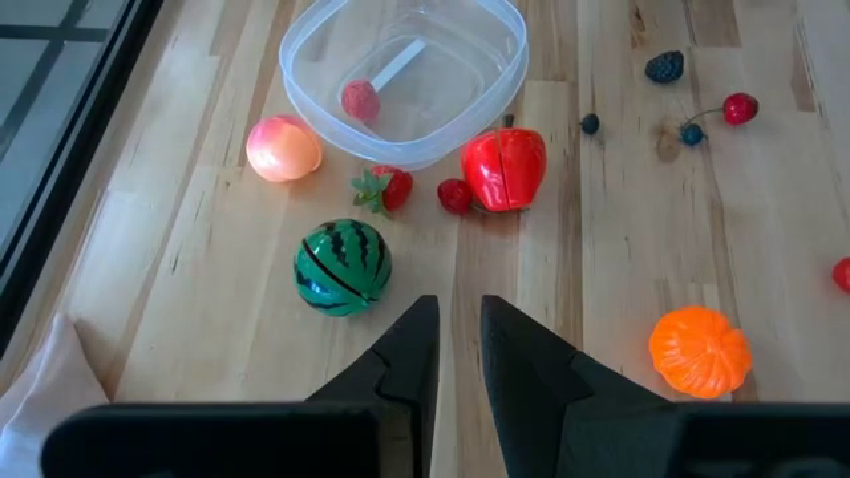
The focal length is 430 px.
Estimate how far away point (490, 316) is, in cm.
9.4
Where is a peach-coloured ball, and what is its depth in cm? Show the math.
Position in the image: (283, 148)
Edge pixels: (256, 124), (307, 174)
Size in pixels = sqrt((307 - 256)**2 + (174 - 124)**2) = 71 px
Physical size ~ 5.0 cm
Distance = focal length * physical size / size in pixels = 430 * 5.0 / 71 = 30.3 cm
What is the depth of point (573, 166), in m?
0.33
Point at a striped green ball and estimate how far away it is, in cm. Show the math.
Position in the image: (343, 266)
Edge pixels: (294, 267), (391, 267)
Size in pixels = 391 - 294 = 97 px
Physical size ~ 5.8 cm
Distance = focal length * physical size / size in pixels = 430 * 5.8 / 97 = 25.7 cm
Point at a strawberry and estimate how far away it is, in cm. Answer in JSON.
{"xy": [385, 189], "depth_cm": 30.4}
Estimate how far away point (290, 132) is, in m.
0.31
